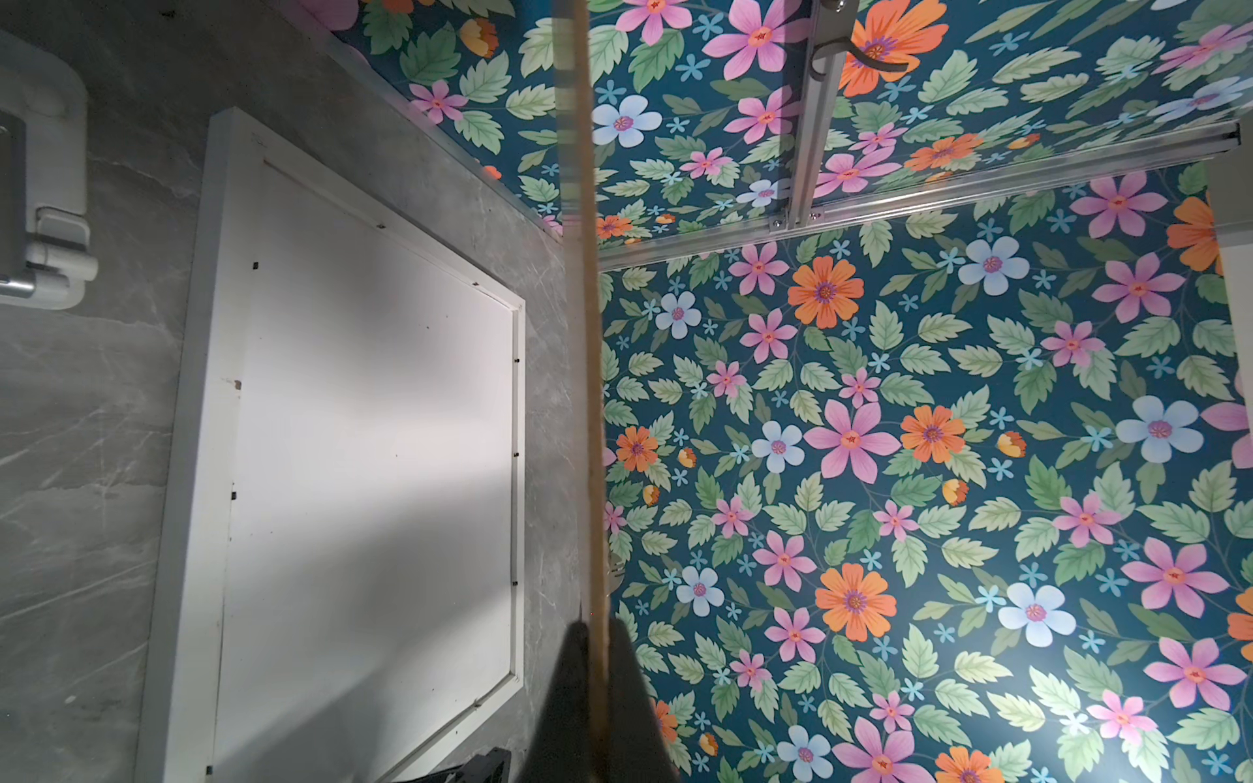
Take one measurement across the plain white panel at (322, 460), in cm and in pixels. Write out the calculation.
Actual size ≈ 32.7 cm
Endpoints: (172, 445), (522, 481)
Apparent size = √((522 - 172)² + (481 - 445)²) = 352 px
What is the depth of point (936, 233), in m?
0.72
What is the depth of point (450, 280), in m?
0.45
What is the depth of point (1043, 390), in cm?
66.8
